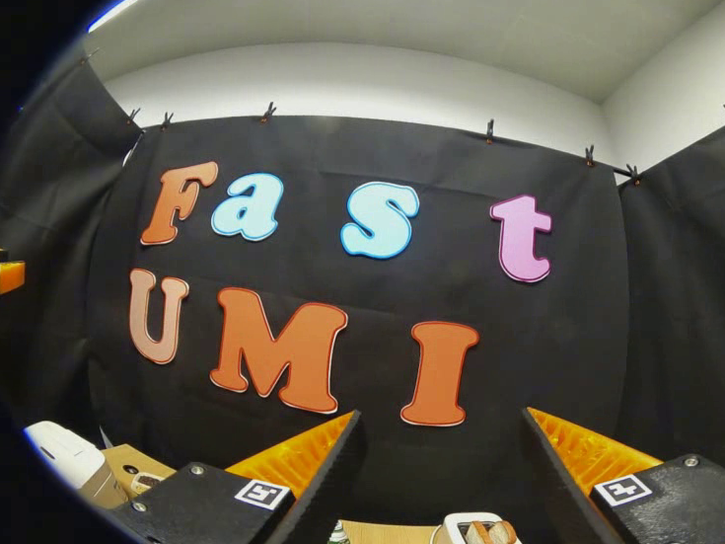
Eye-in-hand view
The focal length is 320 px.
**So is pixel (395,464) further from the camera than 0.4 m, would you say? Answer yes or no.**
yes

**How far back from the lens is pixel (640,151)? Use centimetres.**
125.1 cm, roughly.

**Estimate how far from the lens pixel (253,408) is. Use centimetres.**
It's 74.1 cm away.

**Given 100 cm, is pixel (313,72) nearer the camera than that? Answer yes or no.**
no

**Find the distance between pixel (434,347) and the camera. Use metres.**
About 0.729 m.

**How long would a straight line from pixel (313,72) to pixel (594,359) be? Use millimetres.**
Close to 2191 mm.

